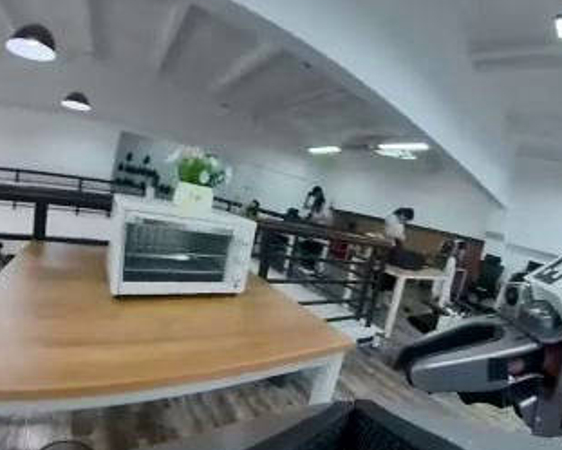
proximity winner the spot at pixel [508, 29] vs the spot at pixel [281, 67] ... the spot at pixel [508, 29]
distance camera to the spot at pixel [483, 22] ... 7.2 feet
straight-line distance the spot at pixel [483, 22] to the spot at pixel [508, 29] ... 1.0 feet
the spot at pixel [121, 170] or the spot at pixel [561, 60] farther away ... the spot at pixel [121, 170]
